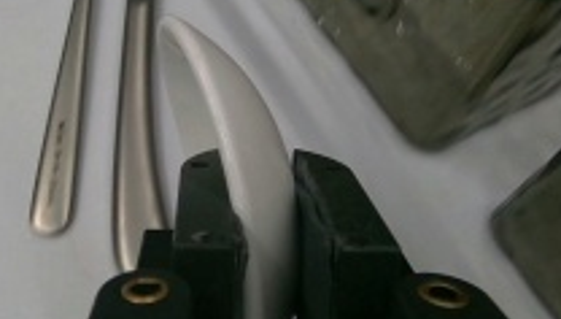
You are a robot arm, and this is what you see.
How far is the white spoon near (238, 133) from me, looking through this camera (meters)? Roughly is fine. That's 0.09 m.
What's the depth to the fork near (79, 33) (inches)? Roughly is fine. It's about 8 in away.
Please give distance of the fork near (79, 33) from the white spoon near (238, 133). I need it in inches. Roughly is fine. Just about 6 in.
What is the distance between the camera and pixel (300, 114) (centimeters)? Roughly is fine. I'd estimate 20 cm.
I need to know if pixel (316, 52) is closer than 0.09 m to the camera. no
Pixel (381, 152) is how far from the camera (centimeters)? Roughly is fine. 20 cm or so.
